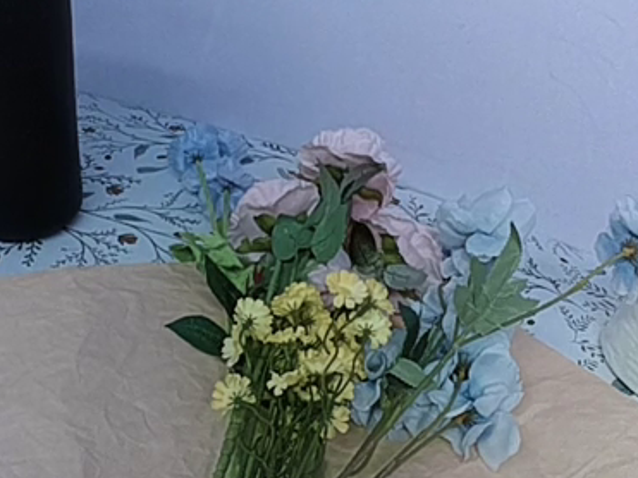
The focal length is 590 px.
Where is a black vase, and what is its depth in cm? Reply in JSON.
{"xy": [14, 19], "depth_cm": 31.9}
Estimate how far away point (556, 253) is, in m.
0.522
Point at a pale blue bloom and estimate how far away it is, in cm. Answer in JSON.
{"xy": [472, 226], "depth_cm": 35.4}
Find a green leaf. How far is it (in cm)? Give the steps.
Position in the image: (205, 336)
Endpoints: (181, 318), (220, 346)
Apparent size = sqrt((220 - 181)**2 + (346 - 318)**2) = 48 px
Real size ~ 2.6 cm
Depth = focal length * real size / apparent size = 590 * 2.6 / 48 = 32.0 cm
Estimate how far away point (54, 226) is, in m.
0.418
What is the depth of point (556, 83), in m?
0.473
